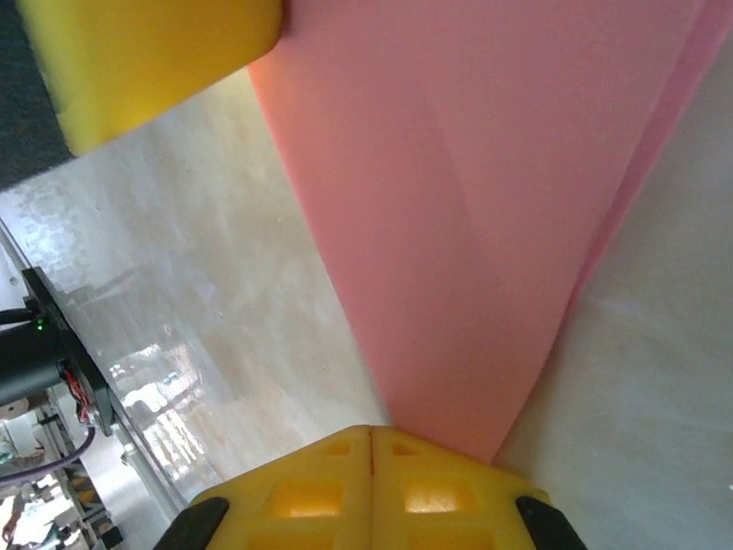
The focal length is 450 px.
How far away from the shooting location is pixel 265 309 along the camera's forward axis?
0.381ft

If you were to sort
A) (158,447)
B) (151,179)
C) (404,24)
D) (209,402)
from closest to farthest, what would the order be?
(404,24)
(151,179)
(209,402)
(158,447)

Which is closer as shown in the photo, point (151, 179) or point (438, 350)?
point (438, 350)

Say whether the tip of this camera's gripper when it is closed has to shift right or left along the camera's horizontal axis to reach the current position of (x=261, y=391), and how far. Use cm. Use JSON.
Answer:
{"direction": "left", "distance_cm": 3.2}

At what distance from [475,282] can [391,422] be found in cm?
4.1

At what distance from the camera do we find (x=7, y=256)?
595mm

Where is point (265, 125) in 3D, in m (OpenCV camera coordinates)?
(-0.020, -0.031, 0.091)

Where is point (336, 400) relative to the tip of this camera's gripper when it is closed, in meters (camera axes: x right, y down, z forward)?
(-0.008, -0.007, 0.012)

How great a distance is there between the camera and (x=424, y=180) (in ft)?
0.219

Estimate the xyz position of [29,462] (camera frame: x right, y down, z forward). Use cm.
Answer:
(-89.8, 48.5, 118.6)

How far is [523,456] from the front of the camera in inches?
2.76

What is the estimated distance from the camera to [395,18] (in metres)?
0.061

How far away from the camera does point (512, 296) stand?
62 millimetres

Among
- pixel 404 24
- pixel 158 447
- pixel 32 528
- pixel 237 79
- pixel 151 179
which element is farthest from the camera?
pixel 32 528

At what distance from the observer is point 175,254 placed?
0.149 m

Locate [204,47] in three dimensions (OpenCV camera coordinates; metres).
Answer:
(-0.024, -0.034, 0.065)

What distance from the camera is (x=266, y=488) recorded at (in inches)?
2.66

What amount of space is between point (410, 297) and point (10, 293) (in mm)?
738

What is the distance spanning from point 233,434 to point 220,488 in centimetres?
10.7

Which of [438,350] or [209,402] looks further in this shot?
[209,402]

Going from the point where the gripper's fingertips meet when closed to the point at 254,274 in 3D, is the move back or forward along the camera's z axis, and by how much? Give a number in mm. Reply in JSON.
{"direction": "forward", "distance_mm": 21}

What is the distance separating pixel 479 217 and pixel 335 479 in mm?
45

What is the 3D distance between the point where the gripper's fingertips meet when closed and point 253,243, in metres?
0.055

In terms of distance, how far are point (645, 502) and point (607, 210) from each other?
39mm

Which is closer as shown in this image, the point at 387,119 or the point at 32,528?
the point at 387,119

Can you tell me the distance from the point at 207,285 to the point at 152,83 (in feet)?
0.280

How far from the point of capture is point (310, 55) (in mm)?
74
